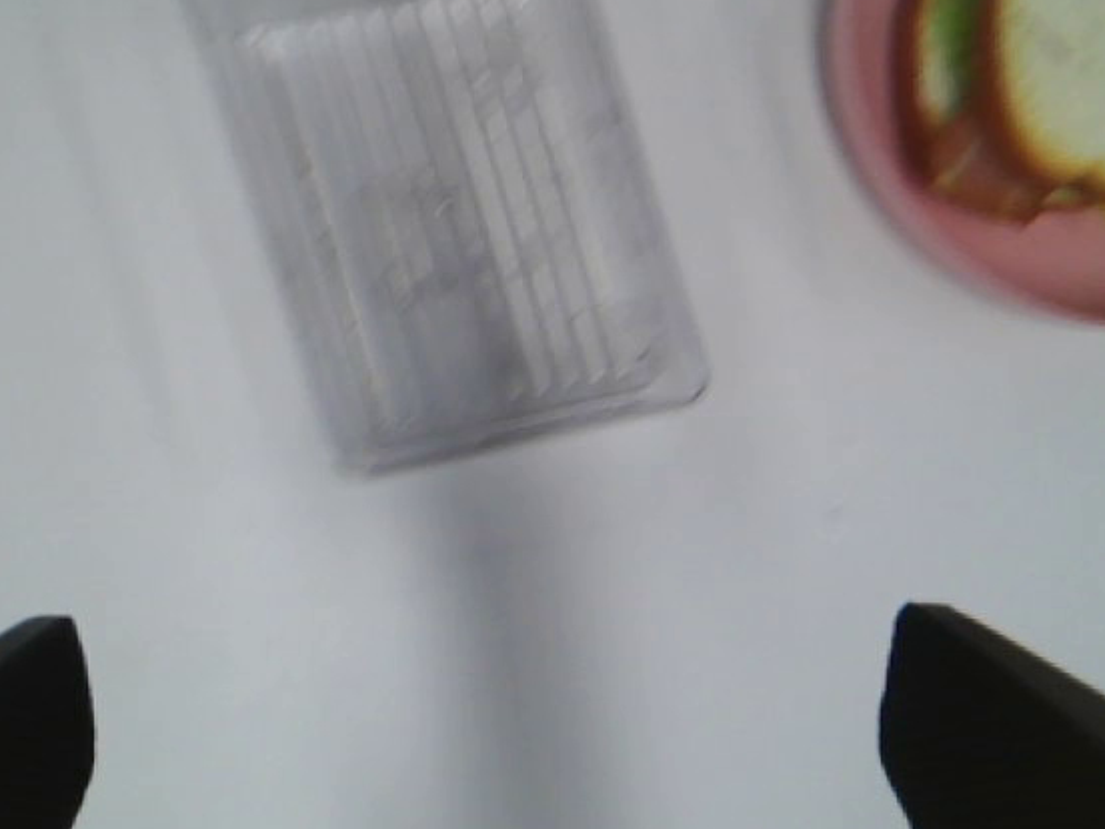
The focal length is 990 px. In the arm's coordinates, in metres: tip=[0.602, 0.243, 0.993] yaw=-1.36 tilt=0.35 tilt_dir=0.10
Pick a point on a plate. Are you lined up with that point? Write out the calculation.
Plate: pixel (1065, 263)
Where the gripper would land: (442, 494)
Error right in the picture ≈ 0.244 m
Error up in the picture ≈ 0.095 m
Picture right, in the arm's axes = (cos(yaw), sin(yaw)) = (cos(-1.36), sin(-1.36)) = (0.209, -0.978)
Picture up, in the arm's axes = (-sin(yaw), cos(yaw)) = (0.978, 0.209)
Move = error right * picture right + error up * picture up = 0.244 * (0.209, -0.978) + 0.095 * (0.978, 0.209) = (0.144, -0.219) m
Goal = tip + move = (0.602, 0.243) + (0.144, -0.219) = (0.746, 0.024) m
Length of the move = sqrt(0.144^2 + (-0.219)^2) = 0.262 m
Lined up (within 0.02 m)? 0.262 >= 0.02, so no
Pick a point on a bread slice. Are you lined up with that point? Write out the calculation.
Bread slice: pixel (1057, 39)
Where the gripper would land: (442, 494)
Error right in the picture ≈ 0.227 m
Error up in the picture ≈ 0.176 m
Picture right, in the arm's axes = (cos(yaw), sin(yaw)) = (cos(-1.36), sin(-1.36)) = (0.209, -0.978)
Picture up, in the arm's axes = (-sin(yaw), cos(yaw)) = (0.978, 0.209)
Move = error right * picture right + error up * picture up = 0.227 * (0.209, -0.978) + 0.176 * (0.978, 0.209) = (0.220, -0.185) m
Goal = tip + move = (0.602, 0.243) + (0.220, -0.185) = (0.822, 0.058) m
Length of the move = sqrt(0.220^2 + (-0.185)^2) = 0.287 m
Lined up (within 0.02 m)? 0.287 >= 0.02, so no
